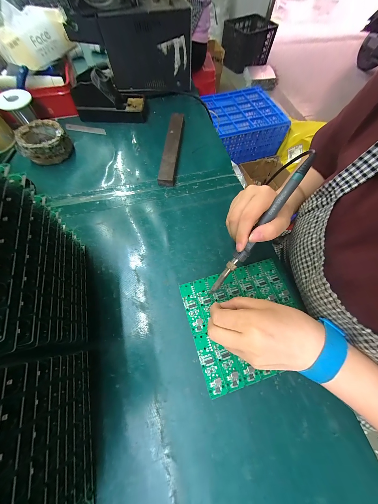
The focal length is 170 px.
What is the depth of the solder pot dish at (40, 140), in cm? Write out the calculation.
Edges: (15, 142), (72, 142)
Actual size ≈ 11.5 cm
Size in the image = 72 − 15 = 57 px
Depth = focal length × actual size ÷ size in the image = 170 × 11.5 ÷ 57 = 34.3 cm
